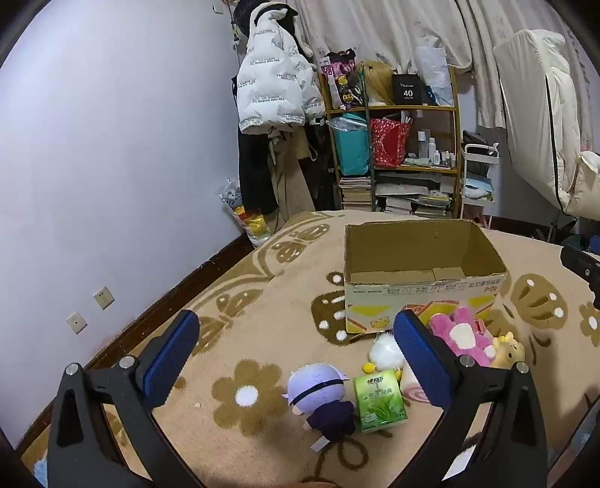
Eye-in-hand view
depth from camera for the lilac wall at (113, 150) ~73.9 centimetres
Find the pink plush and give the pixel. (463, 336)
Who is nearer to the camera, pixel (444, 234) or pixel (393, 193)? Pixel (444, 234)
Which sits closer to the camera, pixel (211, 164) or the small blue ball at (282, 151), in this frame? Not in frame
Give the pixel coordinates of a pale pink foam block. Can't see any pale pink foam block
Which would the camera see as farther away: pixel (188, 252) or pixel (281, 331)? Pixel (188, 252)
